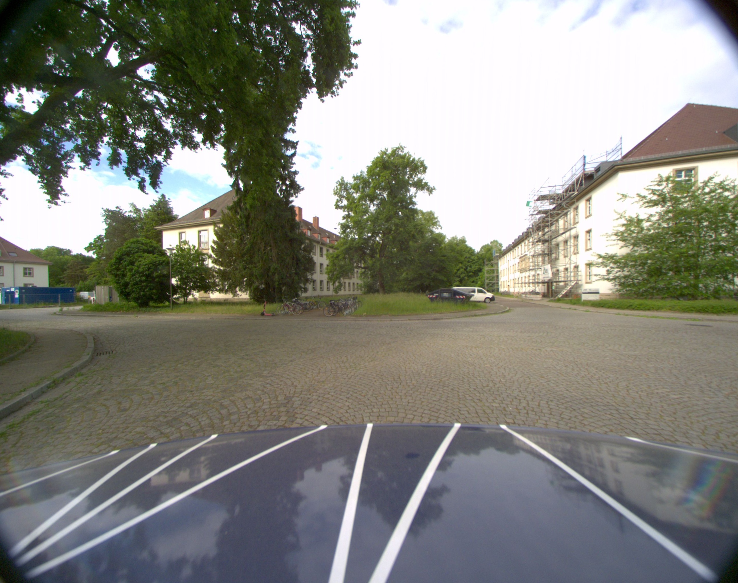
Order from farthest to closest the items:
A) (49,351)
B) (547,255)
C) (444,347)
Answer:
(547,255), (49,351), (444,347)

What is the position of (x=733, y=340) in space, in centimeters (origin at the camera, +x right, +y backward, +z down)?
(1059, -756, 135)

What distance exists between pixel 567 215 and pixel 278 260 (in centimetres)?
3577

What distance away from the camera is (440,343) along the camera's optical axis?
25.8 ft

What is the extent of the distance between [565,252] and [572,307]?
15.9 meters

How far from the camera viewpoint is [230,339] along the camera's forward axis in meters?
9.53

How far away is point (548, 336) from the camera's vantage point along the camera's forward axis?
28.0 feet

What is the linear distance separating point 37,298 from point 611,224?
250ft

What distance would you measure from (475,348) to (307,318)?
38.7ft

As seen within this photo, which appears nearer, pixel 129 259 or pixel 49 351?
pixel 49 351

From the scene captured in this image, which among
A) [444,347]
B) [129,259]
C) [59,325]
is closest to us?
[444,347]

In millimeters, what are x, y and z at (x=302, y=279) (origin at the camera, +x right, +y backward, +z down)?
(-7227, -27459, -1523)

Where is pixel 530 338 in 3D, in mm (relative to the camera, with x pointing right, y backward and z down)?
(5170, -8367, 1408)

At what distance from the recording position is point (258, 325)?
1342cm

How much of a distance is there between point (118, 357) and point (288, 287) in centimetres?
2160

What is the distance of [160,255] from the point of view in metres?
25.0

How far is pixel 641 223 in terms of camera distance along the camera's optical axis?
19784 mm

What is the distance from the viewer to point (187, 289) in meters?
28.3

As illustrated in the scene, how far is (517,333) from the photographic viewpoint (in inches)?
360

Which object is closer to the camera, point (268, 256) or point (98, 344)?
point (98, 344)

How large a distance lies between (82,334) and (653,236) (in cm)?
3290

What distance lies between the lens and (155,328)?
13.1 meters

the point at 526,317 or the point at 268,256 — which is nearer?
the point at 526,317
